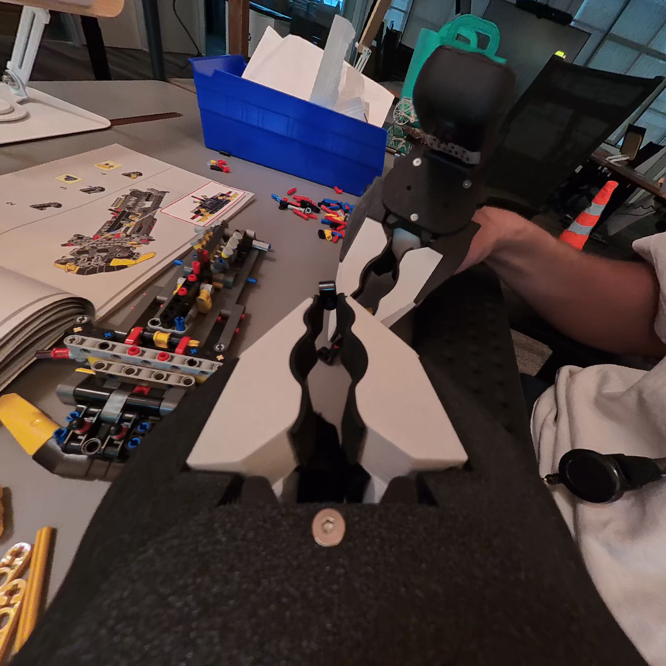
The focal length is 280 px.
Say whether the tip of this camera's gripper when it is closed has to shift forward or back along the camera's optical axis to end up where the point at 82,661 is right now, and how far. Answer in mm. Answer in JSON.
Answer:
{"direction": "back", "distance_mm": 116}

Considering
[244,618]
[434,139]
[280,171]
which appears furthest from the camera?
[280,171]

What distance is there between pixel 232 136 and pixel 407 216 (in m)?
0.37

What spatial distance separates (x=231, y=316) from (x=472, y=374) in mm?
200

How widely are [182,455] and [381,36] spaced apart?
15.304ft

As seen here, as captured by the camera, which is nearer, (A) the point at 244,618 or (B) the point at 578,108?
(A) the point at 244,618

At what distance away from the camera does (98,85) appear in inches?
19.89

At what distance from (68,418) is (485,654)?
0.577 feet

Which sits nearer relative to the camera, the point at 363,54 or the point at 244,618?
the point at 244,618

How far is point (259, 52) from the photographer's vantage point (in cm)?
49.1

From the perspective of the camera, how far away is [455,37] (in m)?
0.96

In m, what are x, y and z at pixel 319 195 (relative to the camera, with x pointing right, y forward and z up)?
(-0.020, 0.439, 0.216)

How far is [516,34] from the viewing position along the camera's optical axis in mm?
4280

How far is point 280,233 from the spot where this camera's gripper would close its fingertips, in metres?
0.22

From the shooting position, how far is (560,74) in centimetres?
99.3

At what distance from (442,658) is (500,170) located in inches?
55.29

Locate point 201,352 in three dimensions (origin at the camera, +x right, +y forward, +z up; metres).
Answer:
(-0.081, 0.172, -0.012)

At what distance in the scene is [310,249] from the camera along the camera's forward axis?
0.33 meters

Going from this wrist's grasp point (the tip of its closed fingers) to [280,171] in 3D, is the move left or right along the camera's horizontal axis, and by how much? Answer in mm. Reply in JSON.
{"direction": "left", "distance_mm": 86}

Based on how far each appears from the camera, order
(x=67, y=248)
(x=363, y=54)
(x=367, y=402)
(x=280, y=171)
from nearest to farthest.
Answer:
(x=367, y=402)
(x=67, y=248)
(x=280, y=171)
(x=363, y=54)

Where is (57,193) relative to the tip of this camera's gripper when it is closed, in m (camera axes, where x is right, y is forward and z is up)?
(-0.268, 0.120, 0.122)

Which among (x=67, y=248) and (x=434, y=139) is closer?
(x=434, y=139)

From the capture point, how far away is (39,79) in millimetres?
2076

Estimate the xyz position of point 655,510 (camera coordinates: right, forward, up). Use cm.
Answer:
(18.5, 16.0, -10.2)

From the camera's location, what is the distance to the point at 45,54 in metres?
2.50

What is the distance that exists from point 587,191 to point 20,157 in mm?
5274

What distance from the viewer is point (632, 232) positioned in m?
3.68
